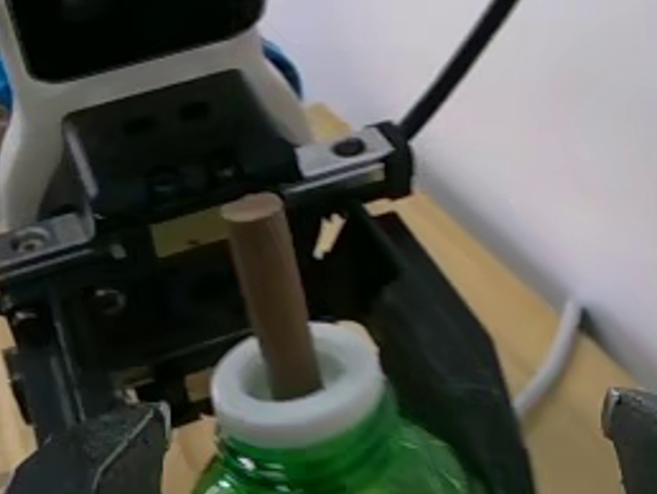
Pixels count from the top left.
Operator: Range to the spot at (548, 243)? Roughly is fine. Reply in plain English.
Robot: From where the picture was taken, the spot at (548, 243) is about 45 cm away.
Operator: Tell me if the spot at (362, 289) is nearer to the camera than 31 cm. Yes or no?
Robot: yes
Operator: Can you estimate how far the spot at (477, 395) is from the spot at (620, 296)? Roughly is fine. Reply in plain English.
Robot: As the crow flies, the spot at (620, 296) to the spot at (477, 395) is 27 cm.
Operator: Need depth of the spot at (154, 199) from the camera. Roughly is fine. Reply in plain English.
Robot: Relative to the camera, the spot at (154, 199) sits at a depth of 17 cm.
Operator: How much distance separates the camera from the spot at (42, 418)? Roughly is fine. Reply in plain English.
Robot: The z-distance from the camera to the spot at (42, 418) is 16 cm.
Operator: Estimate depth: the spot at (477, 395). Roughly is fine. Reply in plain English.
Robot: The spot at (477, 395) appears at a camera distance of 15 cm.
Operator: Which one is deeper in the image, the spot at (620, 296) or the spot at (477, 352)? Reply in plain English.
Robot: Of the pair the spot at (477, 352) and the spot at (620, 296), the one farther out is the spot at (620, 296).
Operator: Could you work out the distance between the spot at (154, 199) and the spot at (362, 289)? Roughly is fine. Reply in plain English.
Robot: distance from the spot at (154, 199) to the spot at (362, 289) is roughly 4 cm
